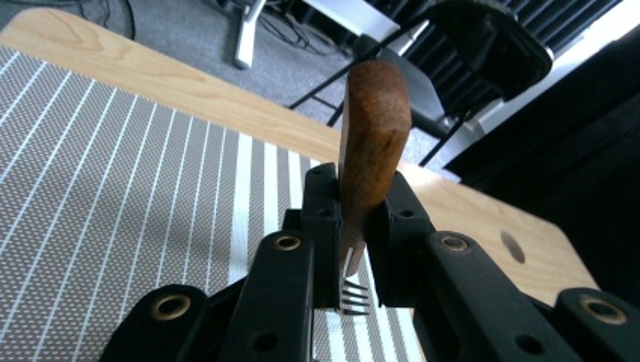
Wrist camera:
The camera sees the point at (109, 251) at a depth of 16.3 centimetres.
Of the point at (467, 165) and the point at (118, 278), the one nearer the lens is the point at (118, 278).
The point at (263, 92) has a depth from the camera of 136.8 centimetres.
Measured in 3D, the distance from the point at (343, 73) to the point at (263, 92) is 37.9 centimetres.
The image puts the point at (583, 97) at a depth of 121.8 centimetres.
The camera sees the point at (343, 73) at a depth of 116.5 centimetres.
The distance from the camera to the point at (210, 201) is 21.3 centimetres.
